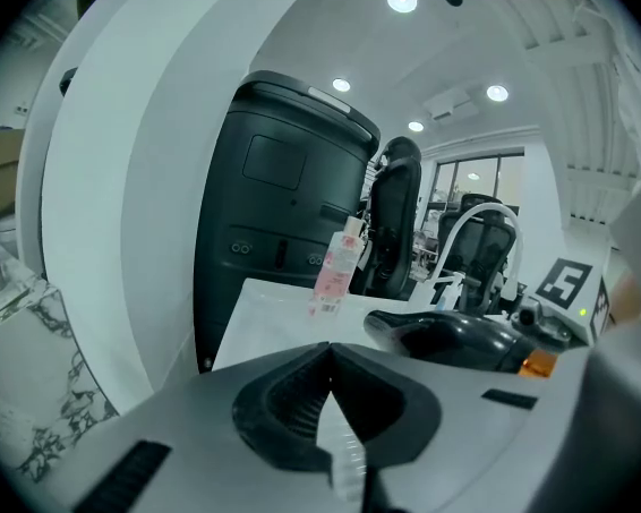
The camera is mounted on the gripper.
How far is the spot at pixel [407, 182] from where the picture was taken (metres)? Leave out the unit.
=> 0.577
The spot at pixel [344, 110] and the spot at pixel [466, 304]: which of them is farther from the lens?
=> spot at pixel [466, 304]
How far is the spot at pixel [319, 315] from me, looking through this camera (metres)? Leave out the unit.
=> 0.343
depth of the spot at pixel [234, 145]
In metres, please. Leave out the unit.
=> 0.380
How much more remote from the camera is the spot at pixel [251, 236] than the spot at pixel [331, 383] (metres)? Leave out the unit.
=> 0.356
